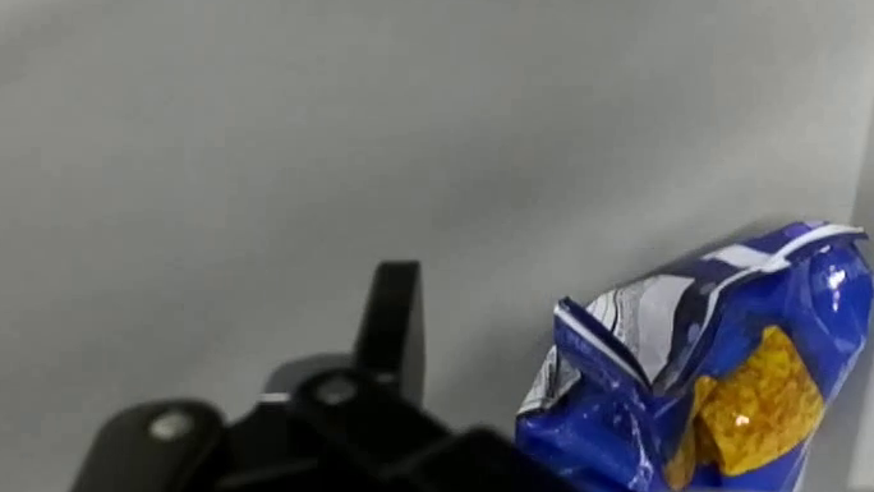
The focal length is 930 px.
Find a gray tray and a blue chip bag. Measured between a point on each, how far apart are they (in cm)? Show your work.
Gray tray: pixel (101, 84), depth ≈ 23.9 cm
Blue chip bag: pixel (698, 366), depth ≈ 23.1 cm
Offset in the image plane ≈ 16.7 cm
Depth offset = 23.9 − 23.1 = 0.8 cm
Distance = √(offset in the image plane² + depth offset²) = √(16.7² + 0.8²) = 16.7 cm
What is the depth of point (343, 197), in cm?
26.3
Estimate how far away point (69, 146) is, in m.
0.24
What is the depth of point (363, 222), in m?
0.27
